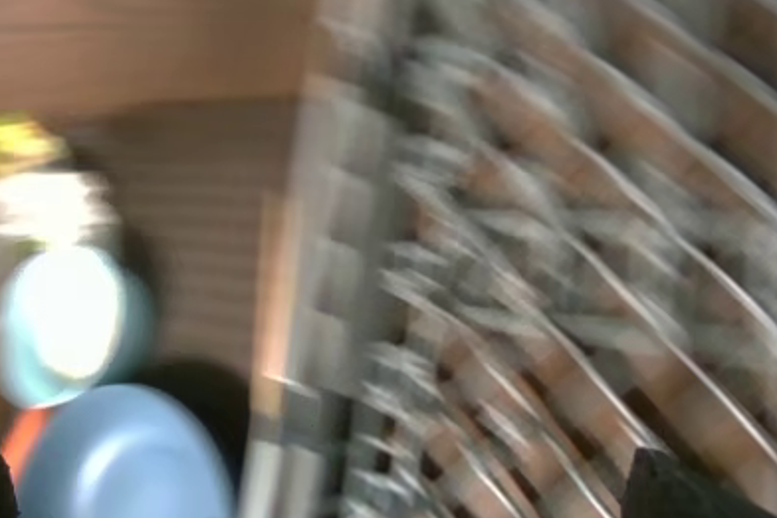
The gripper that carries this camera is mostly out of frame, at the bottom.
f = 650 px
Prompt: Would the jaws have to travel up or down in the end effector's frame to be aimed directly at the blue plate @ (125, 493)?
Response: The gripper should go down.

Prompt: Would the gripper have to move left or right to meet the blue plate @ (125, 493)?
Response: Left, that's it.

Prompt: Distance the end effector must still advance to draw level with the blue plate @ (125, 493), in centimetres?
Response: Approximately 28.7 centimeters.

